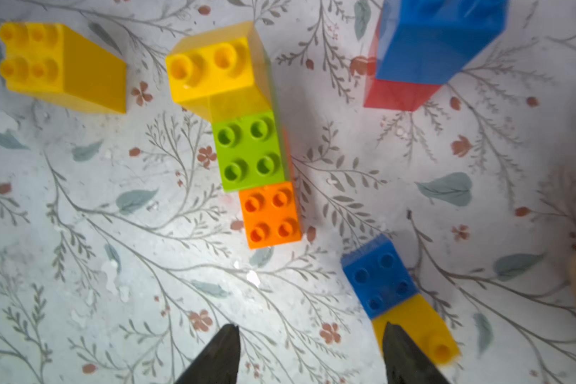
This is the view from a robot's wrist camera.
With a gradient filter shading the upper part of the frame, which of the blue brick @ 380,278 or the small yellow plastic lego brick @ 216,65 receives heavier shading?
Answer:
the small yellow plastic lego brick
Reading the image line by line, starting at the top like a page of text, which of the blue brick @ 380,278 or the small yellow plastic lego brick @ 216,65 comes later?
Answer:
the blue brick
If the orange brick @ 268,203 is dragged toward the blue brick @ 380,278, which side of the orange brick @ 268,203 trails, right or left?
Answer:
left
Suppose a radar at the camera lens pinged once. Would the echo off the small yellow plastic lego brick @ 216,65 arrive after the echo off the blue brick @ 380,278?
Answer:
no
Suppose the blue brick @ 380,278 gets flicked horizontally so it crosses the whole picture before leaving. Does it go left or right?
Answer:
left
